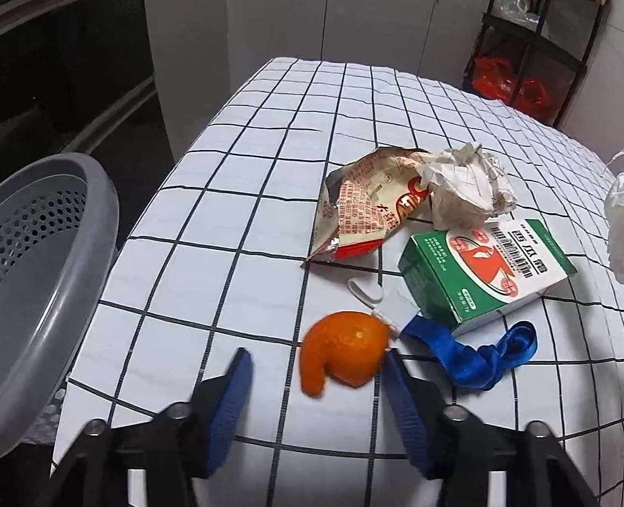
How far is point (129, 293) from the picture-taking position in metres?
0.134

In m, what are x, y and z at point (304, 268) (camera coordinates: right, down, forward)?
(-0.004, 0.008, 0.152)

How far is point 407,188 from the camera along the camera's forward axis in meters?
0.176

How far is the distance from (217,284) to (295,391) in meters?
0.065

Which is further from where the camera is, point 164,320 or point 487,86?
point 487,86

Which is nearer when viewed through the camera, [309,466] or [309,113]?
[309,466]

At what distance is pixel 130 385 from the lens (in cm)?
10.5

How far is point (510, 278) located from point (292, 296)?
4.36 inches

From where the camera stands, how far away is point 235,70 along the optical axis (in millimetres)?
952

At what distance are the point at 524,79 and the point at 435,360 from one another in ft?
2.696

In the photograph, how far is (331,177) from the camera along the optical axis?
5.79 inches

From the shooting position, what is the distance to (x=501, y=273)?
0.416 feet

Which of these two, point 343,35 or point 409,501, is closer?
point 409,501

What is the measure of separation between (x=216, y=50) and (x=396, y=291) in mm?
1031

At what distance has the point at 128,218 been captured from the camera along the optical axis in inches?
22.26

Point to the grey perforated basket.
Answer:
(21,294)

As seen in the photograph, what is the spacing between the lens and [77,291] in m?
0.114

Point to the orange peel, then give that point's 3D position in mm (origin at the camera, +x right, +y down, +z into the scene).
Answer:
[341, 354], at (11, 38, 108)

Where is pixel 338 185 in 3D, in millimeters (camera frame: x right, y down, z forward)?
(13, -34, 146)
